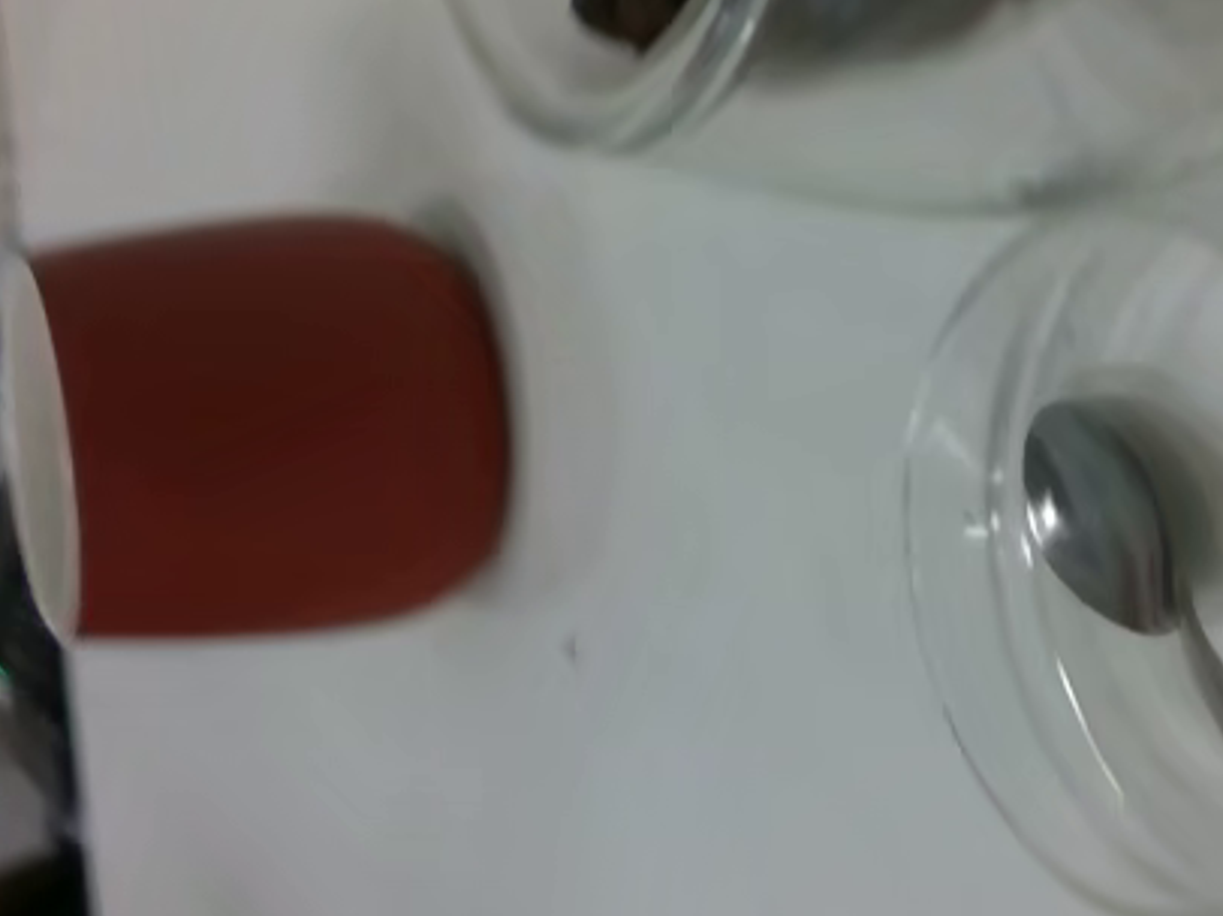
Question: Ignore everything else; how wide is the red cup? Reply in plain English.
Answer: The real-world width of the red cup is close to 0.111m.

Question: I need to know which is nearer the camera, the red cup or the spoon. Reply in plain English.
Answer: The nearer to the camera, of the red cup and the spoon, is the spoon.

